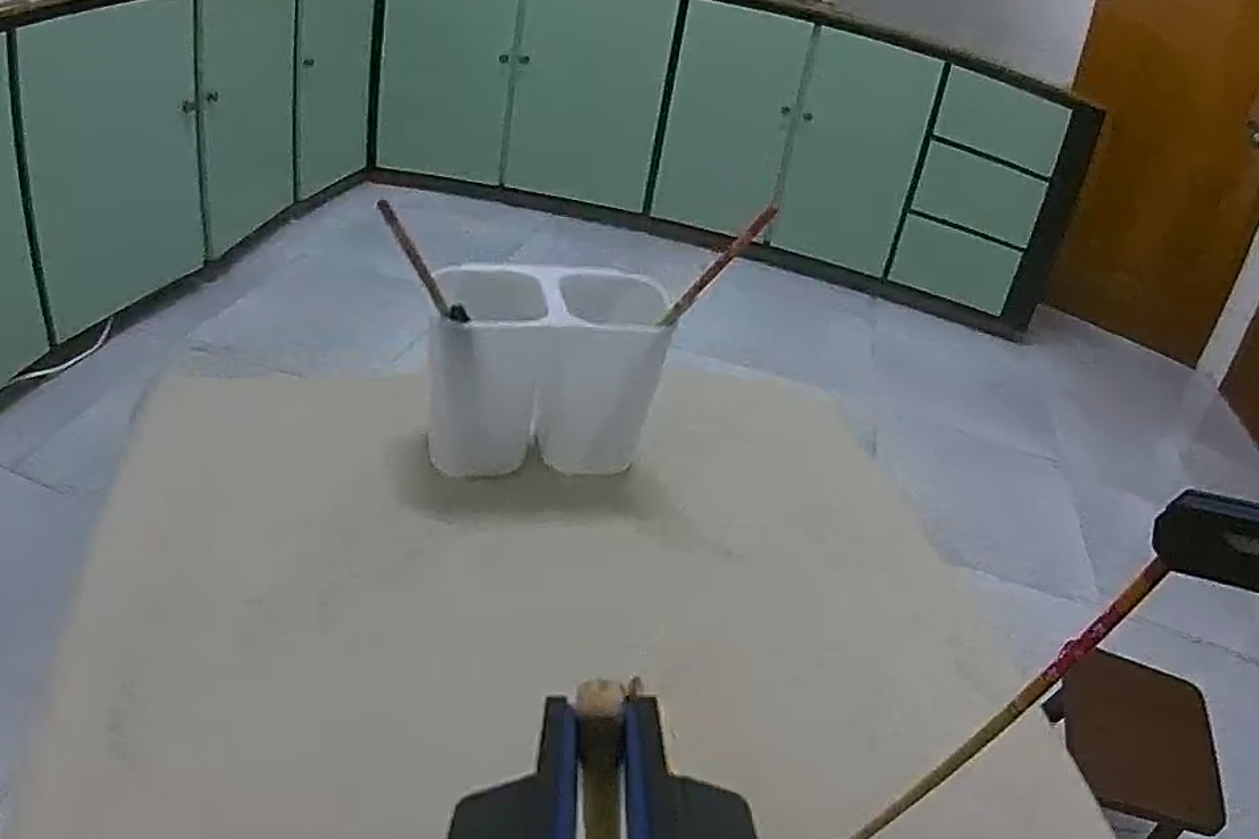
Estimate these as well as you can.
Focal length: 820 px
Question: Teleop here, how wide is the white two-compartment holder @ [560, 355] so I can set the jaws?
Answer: 14.3 cm

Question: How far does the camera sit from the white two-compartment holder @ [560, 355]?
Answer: 48.5 cm

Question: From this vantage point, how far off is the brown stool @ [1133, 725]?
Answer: 81.0 cm

